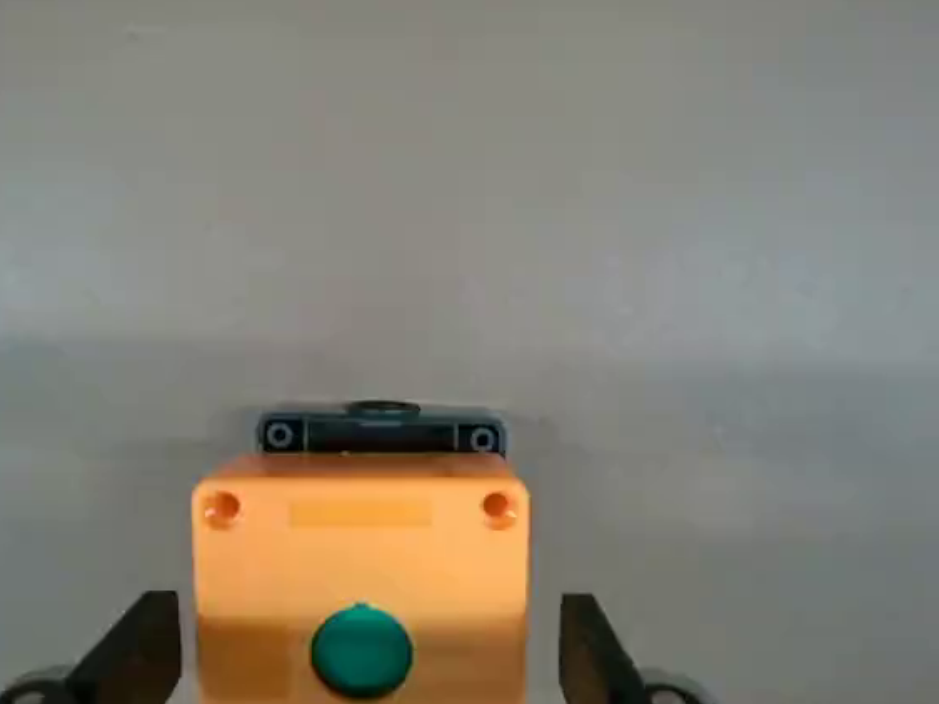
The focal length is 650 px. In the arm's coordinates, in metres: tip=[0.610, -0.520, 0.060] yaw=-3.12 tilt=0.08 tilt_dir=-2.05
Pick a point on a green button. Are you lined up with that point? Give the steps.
Green button: at (362, 649)
Going straight down, the gripper lands at: (373, 602)
Gap right in the picture ≈ -0.001 m
Gap up in the picture ≈ 0.000 m
Picture right, in the arm's axes = (cos(yaw), sin(yaw)) = (cos(-3.12), sin(-3.12)) = (-1.000, -0.022)
Picture up, in the arm's axes = (-sin(yaw), cos(yaw)) = (0.022, -1.000)
Move = gap right · picture right + gap up · picture up = -0.001 · (-1.000, -0.022) + 0.000 · (0.022, -1.000) = (0.001, 0.000) m
Target = tip + move = (0.610, -0.520) + (0.001, 0.000) = (0.611, -0.520) m
Distance to move = √(0.001² + 0.000²) = 0.001 m
Lined up (within 0.02 m)? 0.001 < 0.02, so yes
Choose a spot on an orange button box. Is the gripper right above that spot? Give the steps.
Orange button box: at (359, 536)
Going straight down, the gripper lands at: (373, 602)
Gap right in the picture ≈ -0.002 m
Gap up in the picture ≈ 0.023 m
Picture right, in the arm's axes = (cos(yaw), sin(yaw)) = (cos(-3.12), sin(-3.12)) = (-1.000, -0.022)
Picture up, in the arm's axes = (-sin(yaw), cos(yaw)) = (0.022, -1.000)
Move = gap right · picture right + gap up · picture up = -0.002 · (-1.000, -0.022) + 0.023 · (0.022, -1.000) = (0.003, -0.023) m
Target = tip + move = (0.610, -0.520) + (0.003, -0.023) = (0.613, -0.543) m
Distance to move = √(0.003² + (-0.023)²) = 0.023 m
Lined up (within 0.02 m)? 0.023 ≥ 0.02, so no
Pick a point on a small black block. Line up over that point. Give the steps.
Small black block: at (381, 436)
Going straight down, the gripper lands at: (373, 602)
Gap right in the picture ≈ 0.002 m
Gap up in the picture ≈ 0.038 m
Picture right, in the arm's axes = (cos(yaw), sin(yaw)) = (cos(-3.12), sin(-3.12)) = (-1.000, -0.022)
Picture up, in the arm's axes = (-sin(yaw), cos(yaw)) = (0.022, -1.000)
Move = gap right · picture right + gap up · picture up = 0.002 · (-1.000, -0.022) + 0.038 · (0.022, -1.000) = (-0.001, -0.038) m
Target = tip + move = (0.610, -0.520) + (-0.001, -0.038) = (0.609, -0.558) m
Distance to move = √((-0.001)² + (-0.038)²) = 0.038 m
Lined up before the move (within 0.02 m)? 0.038 ≥ 0.02, so no
